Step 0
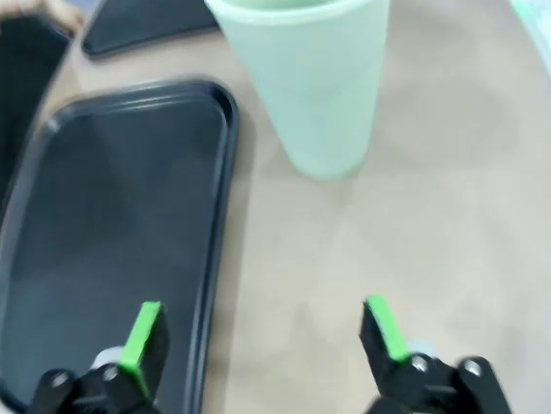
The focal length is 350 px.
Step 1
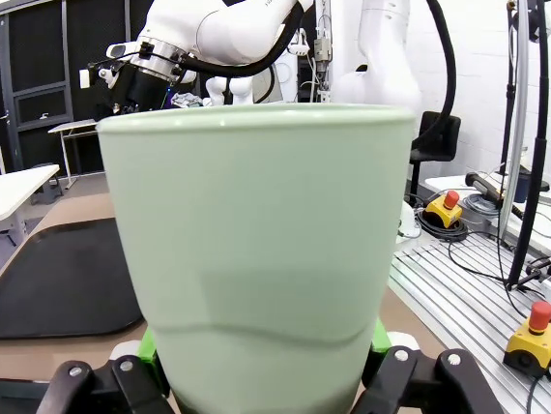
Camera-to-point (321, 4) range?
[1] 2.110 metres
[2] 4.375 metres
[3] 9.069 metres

2

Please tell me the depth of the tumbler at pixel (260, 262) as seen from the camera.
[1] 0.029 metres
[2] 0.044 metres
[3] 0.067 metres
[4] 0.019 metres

3

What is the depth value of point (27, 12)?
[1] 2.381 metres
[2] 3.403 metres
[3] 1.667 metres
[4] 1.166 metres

2

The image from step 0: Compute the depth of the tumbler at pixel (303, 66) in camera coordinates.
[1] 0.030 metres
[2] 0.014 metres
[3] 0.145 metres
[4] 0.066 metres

3

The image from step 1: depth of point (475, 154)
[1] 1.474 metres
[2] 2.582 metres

2

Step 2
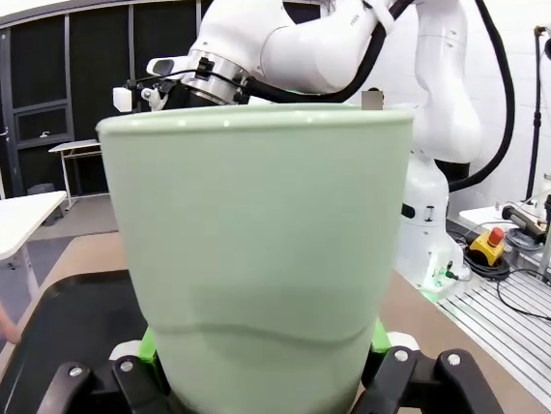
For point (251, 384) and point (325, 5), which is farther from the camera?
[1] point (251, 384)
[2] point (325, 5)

2

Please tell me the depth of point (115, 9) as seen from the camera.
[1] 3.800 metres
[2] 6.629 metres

1

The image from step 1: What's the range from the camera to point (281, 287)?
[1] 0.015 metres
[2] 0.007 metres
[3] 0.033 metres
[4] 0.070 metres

4

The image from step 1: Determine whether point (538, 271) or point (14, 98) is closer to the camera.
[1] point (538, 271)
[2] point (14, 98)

1

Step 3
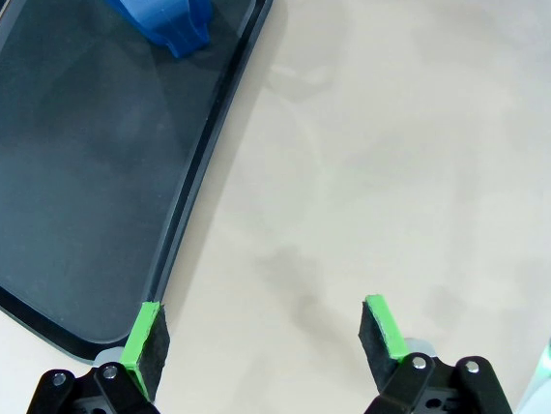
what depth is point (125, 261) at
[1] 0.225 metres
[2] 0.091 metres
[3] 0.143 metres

1

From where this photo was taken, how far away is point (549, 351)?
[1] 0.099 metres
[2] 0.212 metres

2

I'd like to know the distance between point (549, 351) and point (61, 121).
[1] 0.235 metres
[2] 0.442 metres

2

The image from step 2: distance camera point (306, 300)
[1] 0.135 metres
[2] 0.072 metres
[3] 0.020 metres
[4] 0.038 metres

2

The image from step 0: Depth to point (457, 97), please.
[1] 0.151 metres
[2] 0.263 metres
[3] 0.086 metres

2

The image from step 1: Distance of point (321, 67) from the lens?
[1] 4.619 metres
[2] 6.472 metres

1

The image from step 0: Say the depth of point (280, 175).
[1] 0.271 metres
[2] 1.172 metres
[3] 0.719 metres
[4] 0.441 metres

1

